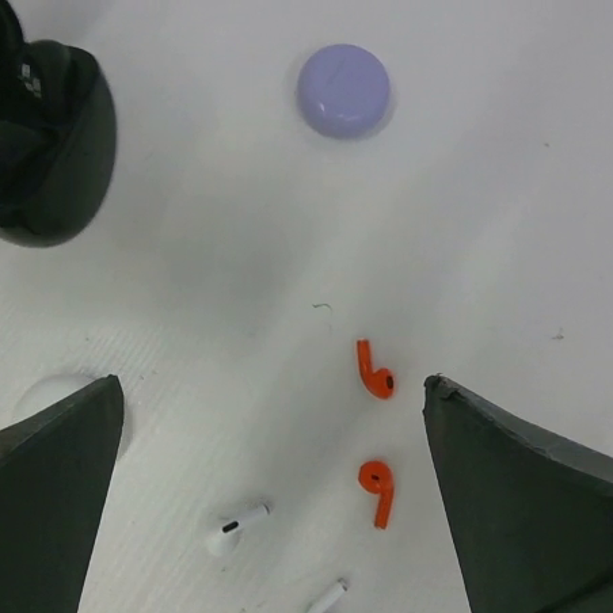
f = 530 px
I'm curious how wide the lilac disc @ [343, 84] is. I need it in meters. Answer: 0.048 m.
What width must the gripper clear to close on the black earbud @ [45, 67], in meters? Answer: 0.012 m.
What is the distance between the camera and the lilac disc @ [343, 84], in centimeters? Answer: 27.2 cm.
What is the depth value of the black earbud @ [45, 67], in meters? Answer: 0.116 m.
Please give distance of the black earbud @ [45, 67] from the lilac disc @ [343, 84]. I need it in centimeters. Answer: 19.1 cm.
